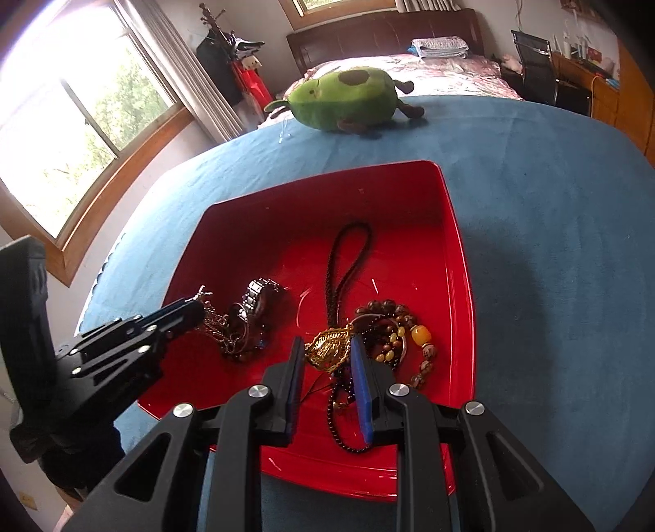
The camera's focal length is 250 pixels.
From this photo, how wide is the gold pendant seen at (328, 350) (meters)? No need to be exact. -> 0.03 meters
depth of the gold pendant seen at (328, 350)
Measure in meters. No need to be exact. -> 0.13 meters.
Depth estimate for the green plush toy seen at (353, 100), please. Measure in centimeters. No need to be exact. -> 30 centimeters from the camera.
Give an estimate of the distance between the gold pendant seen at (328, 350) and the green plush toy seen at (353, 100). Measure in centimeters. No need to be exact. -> Roughly 35 centimeters.
